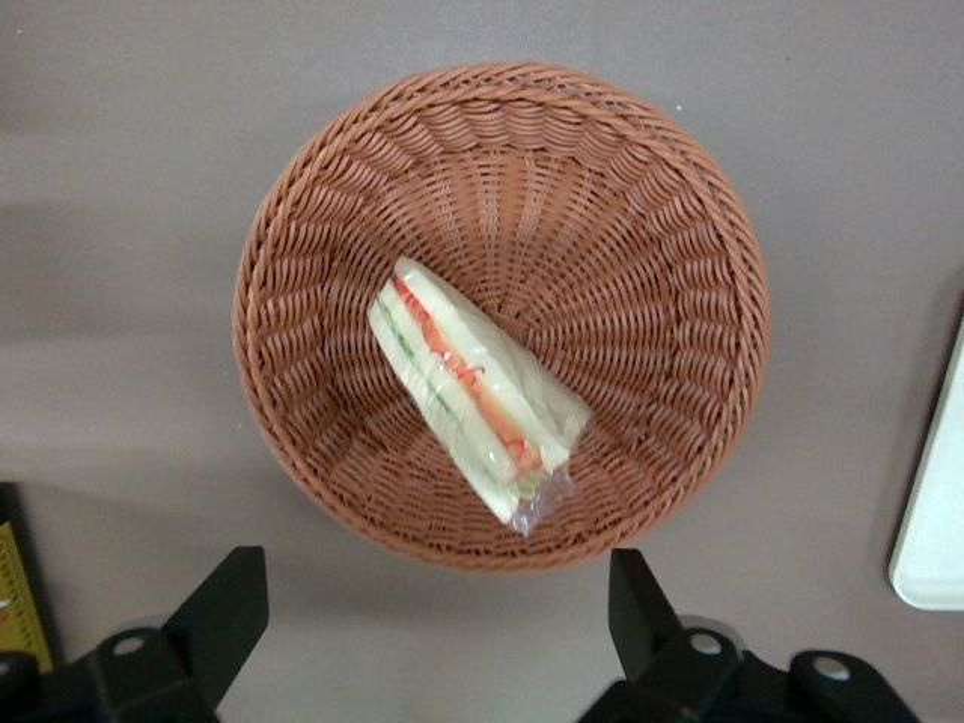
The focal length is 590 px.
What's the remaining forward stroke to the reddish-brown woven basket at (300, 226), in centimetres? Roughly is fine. Something like 17 centimetres.
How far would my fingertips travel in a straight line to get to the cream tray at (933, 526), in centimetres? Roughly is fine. Distance is 42 centimetres.
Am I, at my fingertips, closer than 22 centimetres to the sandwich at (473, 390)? Yes
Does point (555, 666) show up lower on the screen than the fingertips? Yes.
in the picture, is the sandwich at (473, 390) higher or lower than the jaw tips The sandwich at (473, 390) is higher in the picture.
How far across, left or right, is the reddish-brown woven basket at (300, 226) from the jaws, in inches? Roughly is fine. Probably 3 inches left.
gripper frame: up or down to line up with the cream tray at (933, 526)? It's down in the gripper's frame.
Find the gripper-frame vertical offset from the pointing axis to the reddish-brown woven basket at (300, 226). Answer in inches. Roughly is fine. Move the gripper 4 inches up.
